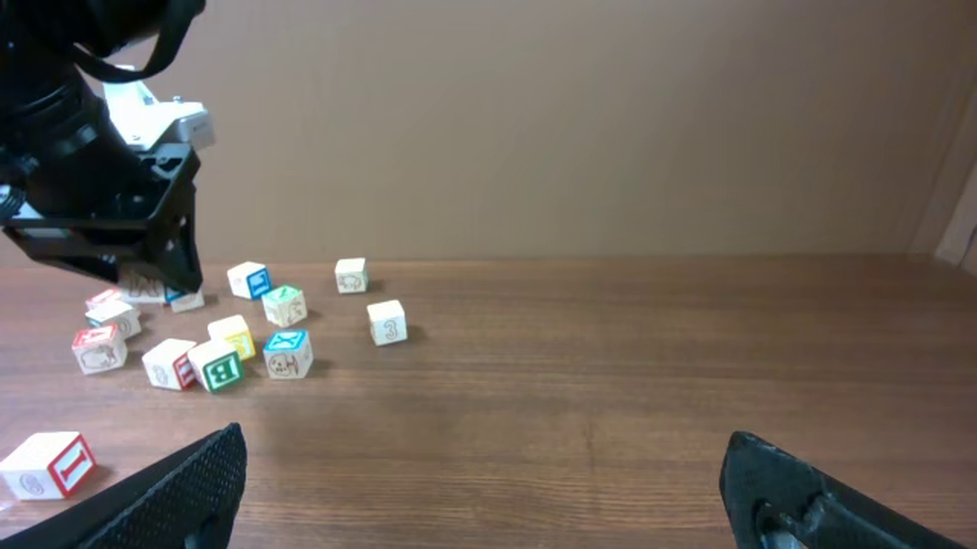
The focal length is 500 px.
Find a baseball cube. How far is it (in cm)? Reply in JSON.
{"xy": [46, 470], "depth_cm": 29.7}
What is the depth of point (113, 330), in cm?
44.2
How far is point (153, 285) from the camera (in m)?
0.320
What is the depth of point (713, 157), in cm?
58.3
